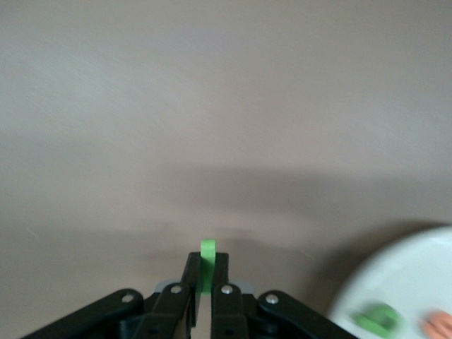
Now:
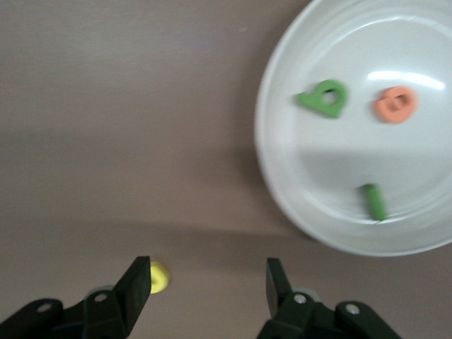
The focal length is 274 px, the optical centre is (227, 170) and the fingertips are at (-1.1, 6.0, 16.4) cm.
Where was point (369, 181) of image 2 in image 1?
out of view
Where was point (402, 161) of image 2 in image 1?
out of view
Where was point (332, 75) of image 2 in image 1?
[386, 297]
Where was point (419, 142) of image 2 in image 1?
out of view
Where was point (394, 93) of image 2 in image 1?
[441, 320]
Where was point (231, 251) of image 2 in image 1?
out of view
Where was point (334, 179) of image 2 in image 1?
out of view
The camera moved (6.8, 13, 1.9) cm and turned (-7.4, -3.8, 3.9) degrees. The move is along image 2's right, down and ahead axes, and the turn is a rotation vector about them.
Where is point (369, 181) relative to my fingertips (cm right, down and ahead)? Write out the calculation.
Match in image 1: out of view, so can't triangulate
Depth ≈ 21.0 cm
Right of the camera = (x − centre x) × depth / focal length = (369 − 227) × 21.0 / 274 = 10.9 cm
Down from the camera = (y − centre y) × depth / focal length = (181 − 170) × 21.0 / 274 = 0.8 cm
From the fingertips = (right, down, depth) − fingertips = (10.9, 0.8, 21.0) − (-1.1, 6.0, 16.4) = (12.0, -5.2, 4.6) cm
If I closed now, would that point be between the fingertips? no
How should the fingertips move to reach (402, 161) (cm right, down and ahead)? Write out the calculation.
Match in image 1: out of view, so can't triangulate
Depth ≈ 20.6 cm
Right of the camera = (x − centre x) × depth / focal length = (402 − 227) × 20.6 / 274 = 13.2 cm
Down from the camera = (y − centre y) × depth / focal length = (161 − 170) × 20.6 / 274 = -0.7 cm
From the fingertips = (right, down, depth) − fingertips = (13.2, -0.7, 20.6) − (-1.1, 6.0, 16.4) = (14.3, -6.7, 4.2) cm
If I closed now, would that point be between the fingertips? no
